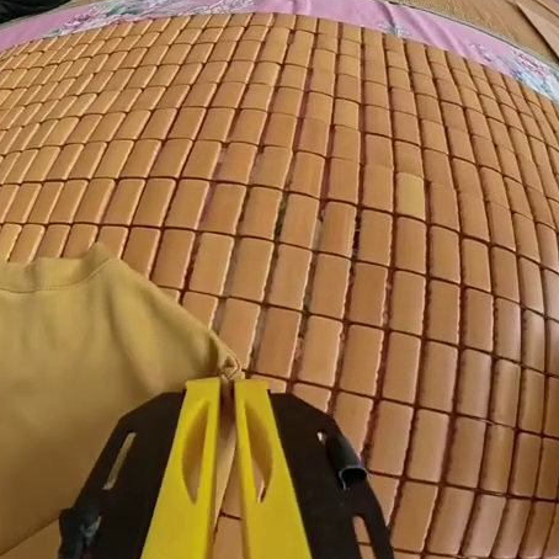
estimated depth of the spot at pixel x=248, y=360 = 7.6 inches
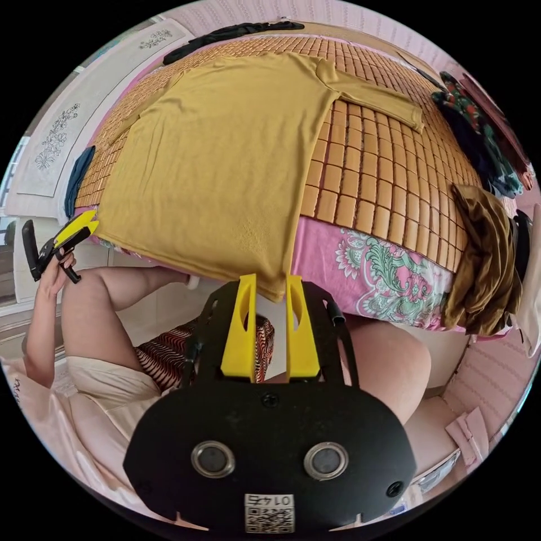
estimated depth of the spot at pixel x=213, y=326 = 3.0 inches
